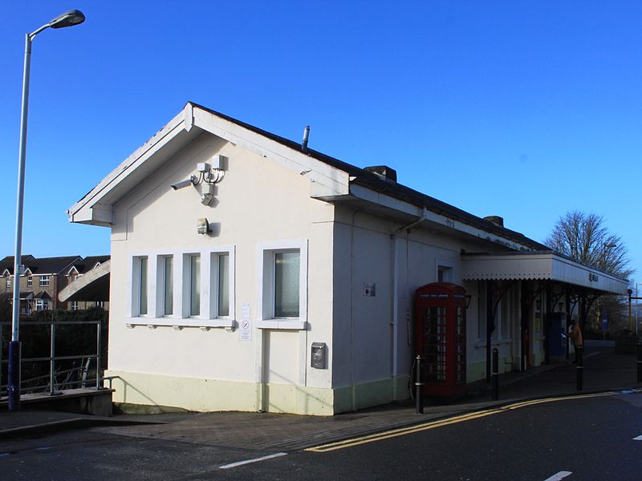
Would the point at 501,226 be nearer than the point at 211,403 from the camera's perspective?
No

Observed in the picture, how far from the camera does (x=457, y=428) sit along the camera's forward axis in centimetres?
983

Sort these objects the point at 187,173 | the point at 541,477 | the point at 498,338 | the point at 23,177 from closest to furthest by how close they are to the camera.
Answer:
the point at 541,477
the point at 23,177
the point at 187,173
the point at 498,338

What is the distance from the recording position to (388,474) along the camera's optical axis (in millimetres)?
7008

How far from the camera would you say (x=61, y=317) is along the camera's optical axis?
34.1 metres

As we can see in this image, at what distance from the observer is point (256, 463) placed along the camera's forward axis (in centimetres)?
759

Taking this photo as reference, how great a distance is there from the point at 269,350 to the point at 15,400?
15.1 feet

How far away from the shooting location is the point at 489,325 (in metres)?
16.5

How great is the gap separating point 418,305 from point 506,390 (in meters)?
3.55

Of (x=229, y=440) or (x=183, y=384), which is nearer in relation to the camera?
(x=229, y=440)

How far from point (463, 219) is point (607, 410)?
551 cm

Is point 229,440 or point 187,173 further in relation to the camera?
point 187,173

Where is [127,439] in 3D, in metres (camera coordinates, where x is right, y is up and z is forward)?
(-2.92, -3.00, 9.53)

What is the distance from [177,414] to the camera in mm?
13023

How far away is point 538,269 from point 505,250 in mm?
4661

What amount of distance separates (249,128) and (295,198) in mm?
1746

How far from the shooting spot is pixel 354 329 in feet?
39.3

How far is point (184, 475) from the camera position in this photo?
7051mm

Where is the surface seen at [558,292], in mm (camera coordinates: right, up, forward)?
(9995, -2174, 26609)

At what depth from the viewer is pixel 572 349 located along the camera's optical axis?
1127 inches

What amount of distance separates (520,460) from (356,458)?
1972 millimetres

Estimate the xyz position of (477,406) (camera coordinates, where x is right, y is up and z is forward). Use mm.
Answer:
(3018, -3204, 12188)

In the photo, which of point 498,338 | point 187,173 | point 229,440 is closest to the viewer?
point 229,440
